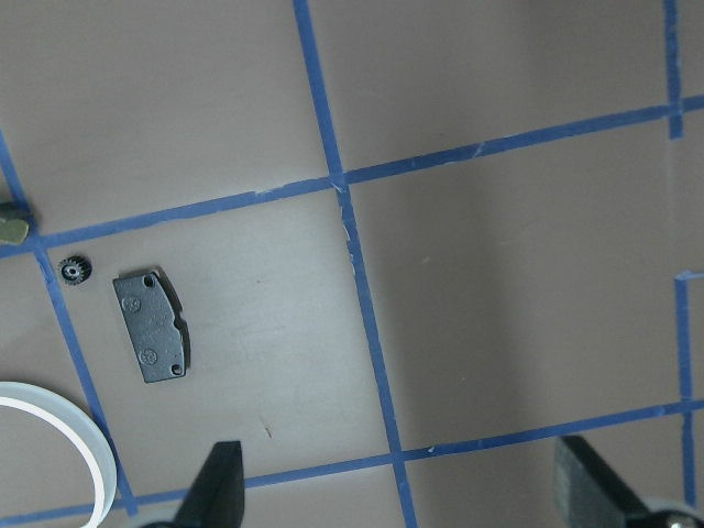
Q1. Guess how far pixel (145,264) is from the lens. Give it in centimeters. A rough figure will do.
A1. ~40 cm.

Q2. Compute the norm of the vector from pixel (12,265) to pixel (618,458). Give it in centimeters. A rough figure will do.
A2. ~52 cm.

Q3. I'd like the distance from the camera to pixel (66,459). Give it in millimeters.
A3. ~441 mm.

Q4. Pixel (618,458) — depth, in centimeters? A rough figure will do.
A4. ~43 cm.

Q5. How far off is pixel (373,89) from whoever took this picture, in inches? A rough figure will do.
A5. ~14 in.

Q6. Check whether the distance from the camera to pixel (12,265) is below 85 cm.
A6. Yes.

